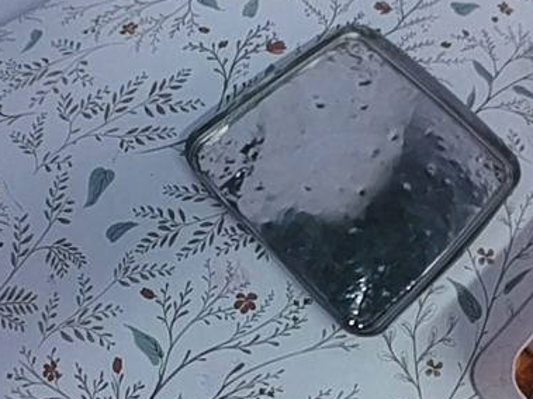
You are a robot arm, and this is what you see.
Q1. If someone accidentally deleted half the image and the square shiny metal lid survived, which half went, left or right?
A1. Left

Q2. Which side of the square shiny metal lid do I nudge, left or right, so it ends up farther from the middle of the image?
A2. Left

